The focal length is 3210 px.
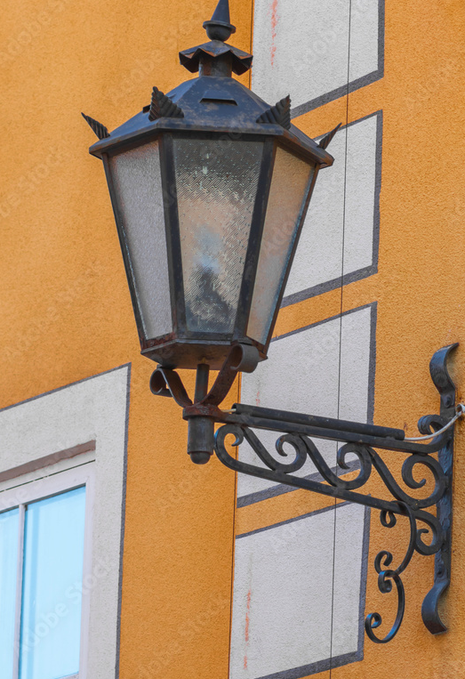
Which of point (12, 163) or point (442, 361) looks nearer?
point (442, 361)

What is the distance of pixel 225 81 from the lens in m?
7.59

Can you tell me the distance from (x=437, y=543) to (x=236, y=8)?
9.57ft

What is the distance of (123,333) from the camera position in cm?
1037

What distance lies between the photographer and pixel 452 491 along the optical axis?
8.11m

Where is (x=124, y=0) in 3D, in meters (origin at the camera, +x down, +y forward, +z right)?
(-1.18, 11.20, -0.38)

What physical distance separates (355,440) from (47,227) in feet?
12.3

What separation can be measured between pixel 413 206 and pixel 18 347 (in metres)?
2.53

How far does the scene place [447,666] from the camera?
782 cm

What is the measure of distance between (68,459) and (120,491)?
0.57m

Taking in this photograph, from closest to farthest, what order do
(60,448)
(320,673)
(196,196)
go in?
(196,196) < (320,673) < (60,448)

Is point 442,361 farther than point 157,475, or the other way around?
point 157,475

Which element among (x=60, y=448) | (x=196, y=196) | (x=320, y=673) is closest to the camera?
(x=196, y=196)

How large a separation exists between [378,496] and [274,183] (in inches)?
55.9

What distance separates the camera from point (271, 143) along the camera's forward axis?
7204mm

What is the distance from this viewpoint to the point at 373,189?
9.09 meters

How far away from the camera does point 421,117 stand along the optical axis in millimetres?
8944

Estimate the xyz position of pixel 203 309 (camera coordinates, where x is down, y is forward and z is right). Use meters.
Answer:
(-0.07, 7.07, -0.06)

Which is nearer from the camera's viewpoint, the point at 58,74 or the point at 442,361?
the point at 442,361

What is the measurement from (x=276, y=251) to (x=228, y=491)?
2167 millimetres

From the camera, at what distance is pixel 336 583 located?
8527 mm

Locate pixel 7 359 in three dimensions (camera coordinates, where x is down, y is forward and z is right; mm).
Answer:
(67, 11044, -773)

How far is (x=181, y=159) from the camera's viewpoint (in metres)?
7.14
